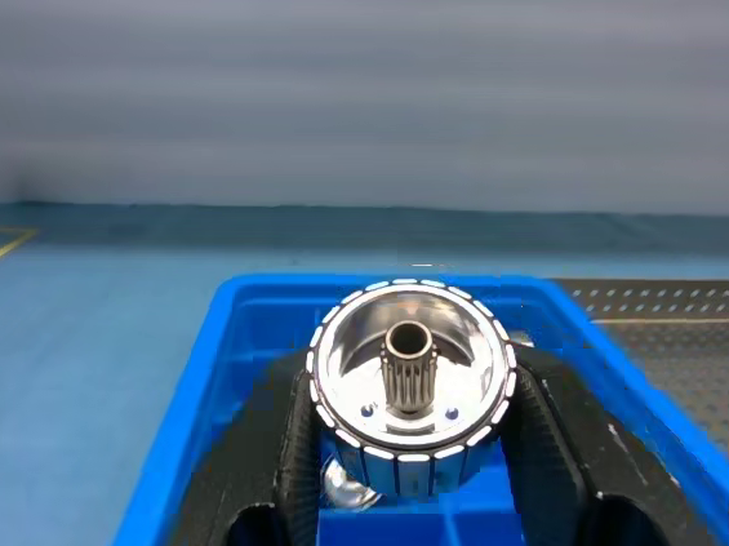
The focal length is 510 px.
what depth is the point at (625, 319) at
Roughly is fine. 43 centimetres
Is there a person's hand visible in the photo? No, there isn't.
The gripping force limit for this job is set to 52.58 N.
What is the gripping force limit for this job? The gripping force limit is 52.58 N.
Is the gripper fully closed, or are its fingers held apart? The gripper's fingers are held apart, with a metal part between them.
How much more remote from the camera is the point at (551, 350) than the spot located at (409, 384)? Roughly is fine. 23 centimetres
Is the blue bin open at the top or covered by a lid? The blue bin is open at the top.
